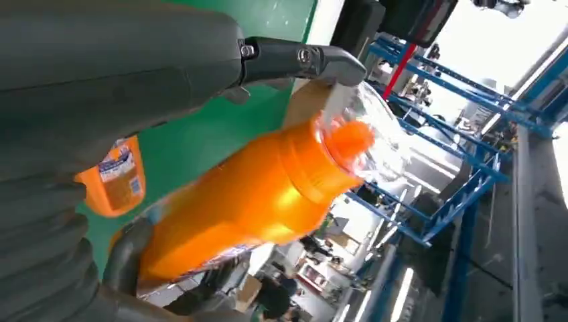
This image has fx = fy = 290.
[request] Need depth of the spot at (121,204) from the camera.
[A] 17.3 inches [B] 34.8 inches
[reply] A
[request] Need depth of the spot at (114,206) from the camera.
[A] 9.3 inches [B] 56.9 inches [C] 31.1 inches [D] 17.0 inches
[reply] D
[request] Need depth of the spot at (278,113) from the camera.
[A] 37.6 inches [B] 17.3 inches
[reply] A
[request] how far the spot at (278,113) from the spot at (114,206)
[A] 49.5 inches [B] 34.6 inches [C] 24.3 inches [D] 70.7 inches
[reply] C
